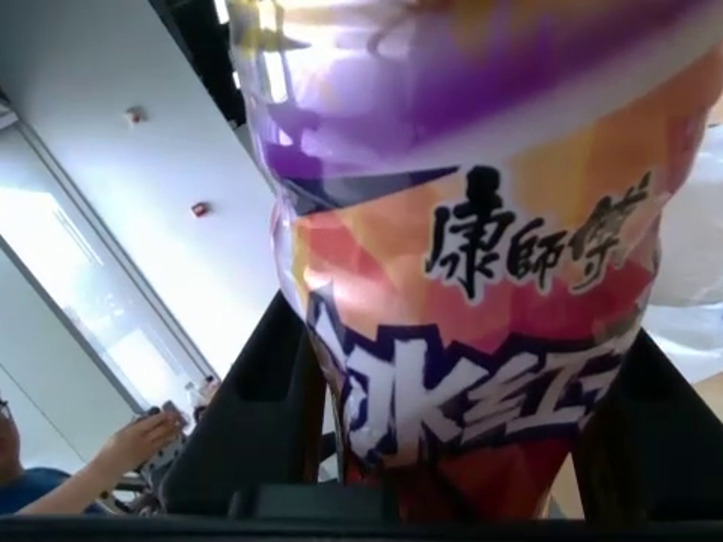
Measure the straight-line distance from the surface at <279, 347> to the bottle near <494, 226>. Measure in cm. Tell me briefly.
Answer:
roughly 4.9 cm
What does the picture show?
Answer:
A colorful drink bottle with Chinese writing fills the view between black gripper jaws, with a person's arm and a pale wall in the background.
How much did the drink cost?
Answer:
The photo doesn't show what the drink cost.
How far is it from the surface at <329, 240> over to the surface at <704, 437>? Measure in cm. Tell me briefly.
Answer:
About 6.2 cm apart.
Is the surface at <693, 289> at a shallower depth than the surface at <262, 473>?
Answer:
no
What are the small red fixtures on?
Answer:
The pale wall
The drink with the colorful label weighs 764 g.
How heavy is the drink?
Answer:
764 g
